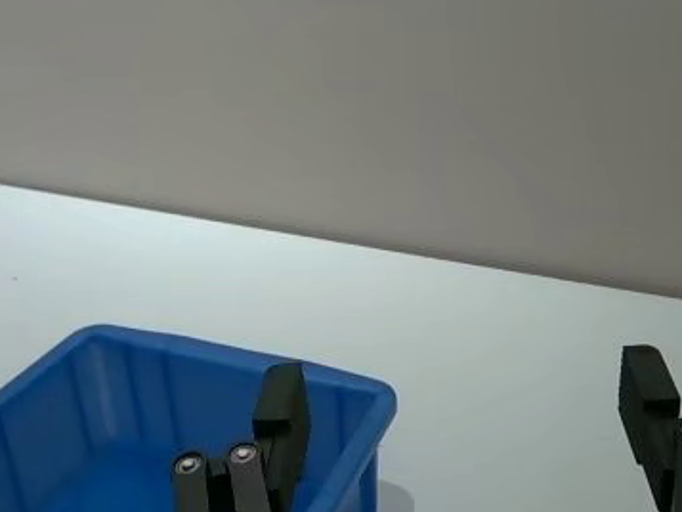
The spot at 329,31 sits 56.9 centimetres from the camera.
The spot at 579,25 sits 48.8 centimetres from the camera.
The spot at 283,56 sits 59.6 centimetres from the camera.
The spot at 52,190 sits 76.3 centimetres from the camera.
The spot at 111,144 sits 71.0 centimetres from the camera.
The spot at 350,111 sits 59.5 centimetres from the camera.
